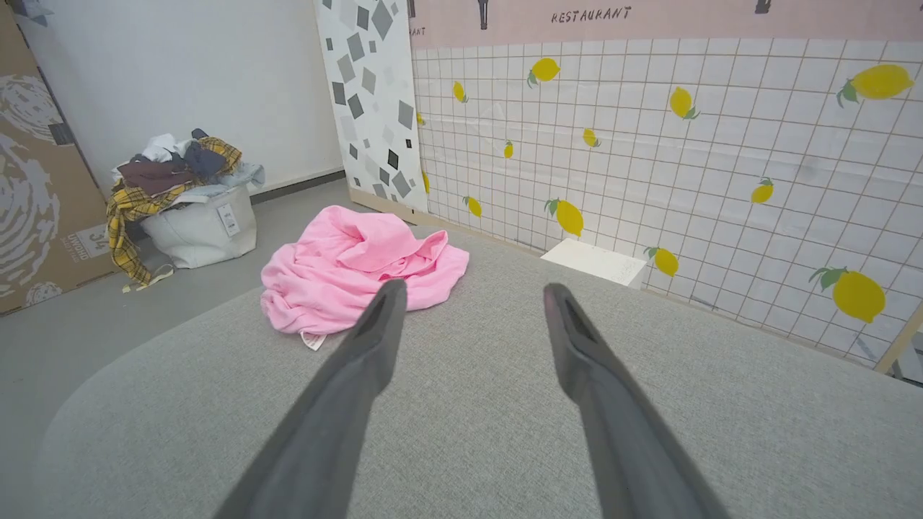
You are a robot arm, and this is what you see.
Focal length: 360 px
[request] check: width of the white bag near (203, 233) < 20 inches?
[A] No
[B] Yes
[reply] B
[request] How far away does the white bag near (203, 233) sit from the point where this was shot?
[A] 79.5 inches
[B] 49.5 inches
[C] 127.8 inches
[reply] B
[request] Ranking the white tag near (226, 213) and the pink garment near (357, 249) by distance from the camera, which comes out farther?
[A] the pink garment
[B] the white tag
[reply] B
